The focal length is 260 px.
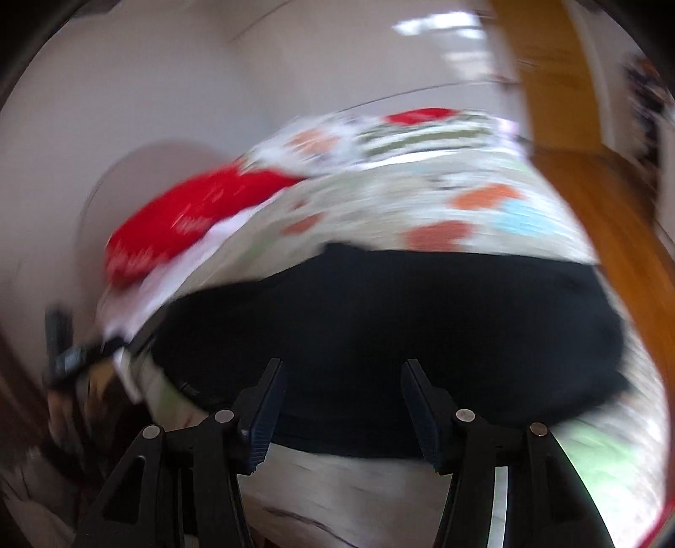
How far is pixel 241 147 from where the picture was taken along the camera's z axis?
1.952m

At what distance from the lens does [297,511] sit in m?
0.139

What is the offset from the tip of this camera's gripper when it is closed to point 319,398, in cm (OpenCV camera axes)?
(-1.6, 4.1, 6.5)

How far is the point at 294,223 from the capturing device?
55.3cm

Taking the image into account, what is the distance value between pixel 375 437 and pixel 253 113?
279.2 cm

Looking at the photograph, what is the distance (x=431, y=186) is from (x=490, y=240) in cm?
21.3

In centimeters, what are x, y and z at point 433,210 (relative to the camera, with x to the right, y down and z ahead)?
(14.3, -13.3, 35.8)

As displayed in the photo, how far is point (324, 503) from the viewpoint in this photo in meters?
0.138

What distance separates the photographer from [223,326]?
302 millimetres

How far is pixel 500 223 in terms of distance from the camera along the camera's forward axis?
0.912 ft

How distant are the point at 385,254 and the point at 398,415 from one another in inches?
7.13

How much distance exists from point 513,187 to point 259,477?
50.1 centimetres

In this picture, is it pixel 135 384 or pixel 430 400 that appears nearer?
pixel 430 400

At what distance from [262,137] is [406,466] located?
274.7cm

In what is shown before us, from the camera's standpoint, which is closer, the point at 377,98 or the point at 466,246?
the point at 466,246

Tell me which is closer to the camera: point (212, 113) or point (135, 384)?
point (135, 384)

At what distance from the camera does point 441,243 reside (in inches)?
11.54

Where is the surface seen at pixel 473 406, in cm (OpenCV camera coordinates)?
(9.2, 7.4, 15.0)

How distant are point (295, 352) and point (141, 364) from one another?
1.189 feet

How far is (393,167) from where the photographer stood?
599 millimetres

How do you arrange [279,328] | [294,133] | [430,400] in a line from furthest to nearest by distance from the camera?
[294,133] > [279,328] > [430,400]

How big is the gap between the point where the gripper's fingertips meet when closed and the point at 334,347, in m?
0.094

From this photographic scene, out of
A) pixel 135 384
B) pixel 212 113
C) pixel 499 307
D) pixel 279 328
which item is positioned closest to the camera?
pixel 499 307

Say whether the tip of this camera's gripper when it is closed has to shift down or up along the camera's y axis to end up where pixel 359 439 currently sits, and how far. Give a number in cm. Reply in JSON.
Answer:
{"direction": "down", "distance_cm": 6.2}

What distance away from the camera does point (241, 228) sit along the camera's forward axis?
704 mm

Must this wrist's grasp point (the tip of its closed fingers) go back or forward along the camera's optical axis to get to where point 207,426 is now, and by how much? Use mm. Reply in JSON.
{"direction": "back", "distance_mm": 62}

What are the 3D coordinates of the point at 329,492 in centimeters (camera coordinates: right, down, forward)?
(-0.6, 13.4, 14.3)
